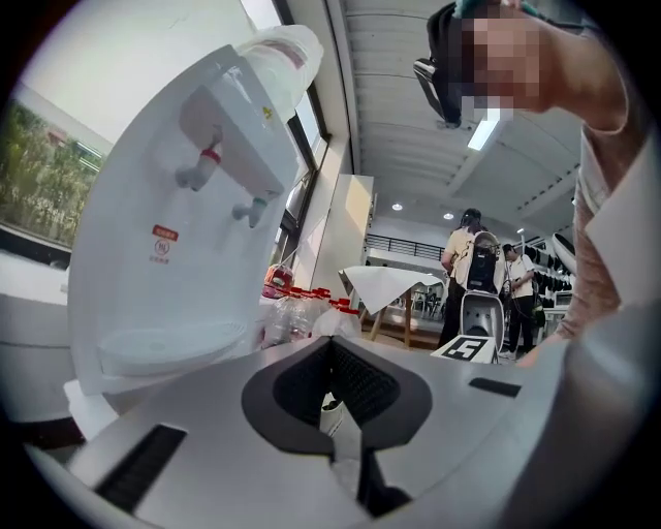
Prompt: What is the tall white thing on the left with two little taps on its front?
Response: It's a water dispenser.

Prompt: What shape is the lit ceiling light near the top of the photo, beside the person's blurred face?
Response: It's a long, thin rectangle.

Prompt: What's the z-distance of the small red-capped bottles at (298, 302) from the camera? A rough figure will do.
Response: About 0.85 m

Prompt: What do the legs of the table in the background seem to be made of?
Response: They look like they're made of wood.

